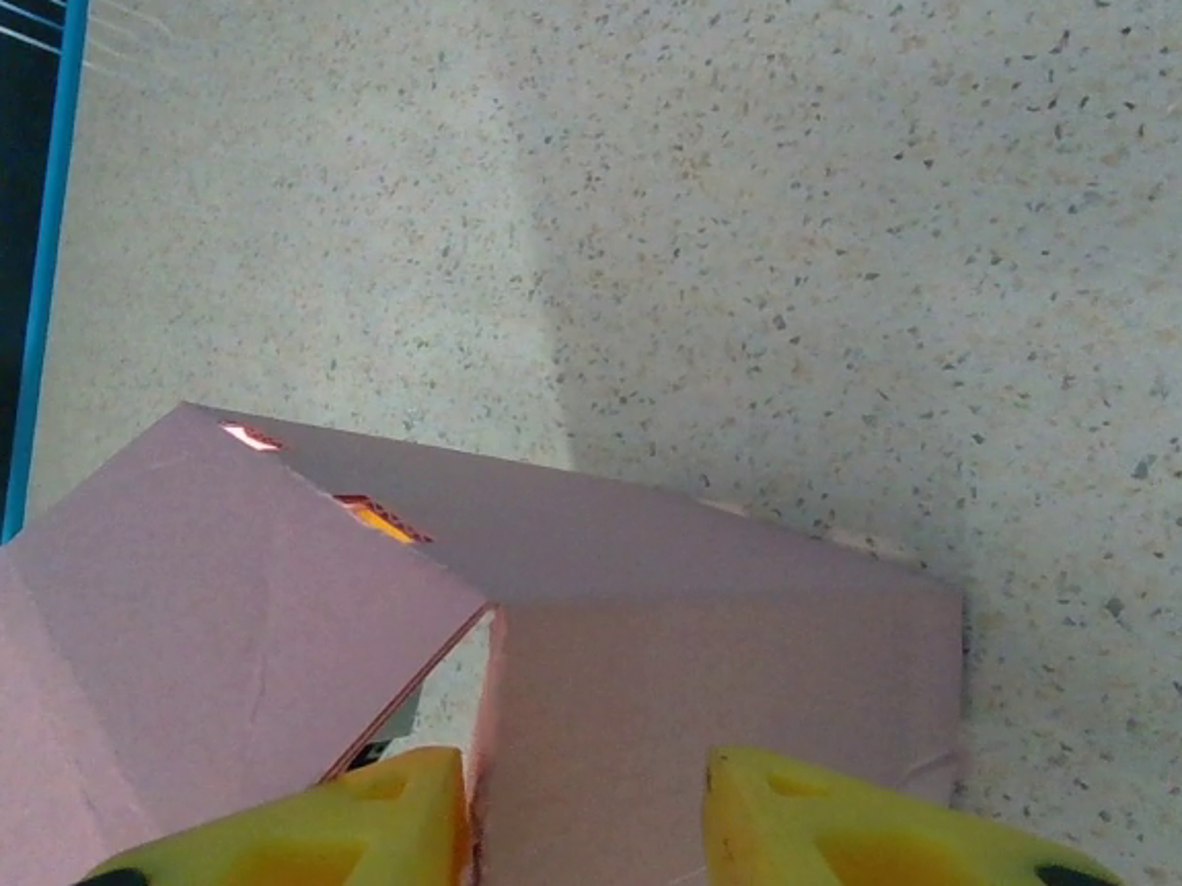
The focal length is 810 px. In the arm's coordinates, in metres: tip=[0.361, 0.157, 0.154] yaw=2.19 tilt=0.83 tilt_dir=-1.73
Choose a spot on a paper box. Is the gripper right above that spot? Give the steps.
Paper box: pixel (712, 638)
Spot straight below the gripper: (757, 721)
Error right in the picture ≈ -0.002 m
Error up in the picture ≈ 0.015 m
Picture right, in the arm's axes = (cos(yaw), sin(yaw)) = (cos(2.19), sin(2.19)) = (-0.580, 0.814)
Picture up, in the arm's axes = (-sin(yaw), cos(yaw)) = (-0.814, -0.580)
Move = error right × picture right + error up × picture up = -0.002 × (-0.580, 0.814) + 0.015 × (-0.814, -0.580) = (-0.011, -0.010) m
Goal = tip + move = (0.361, 0.157) + (-0.011, -0.010) = (0.350, 0.147) m
Length of the move = √((-0.011)² + (-0.010)²) = 0.015 m
Lined up (within 0.02 m)? 0.015 < 0.02, so yes
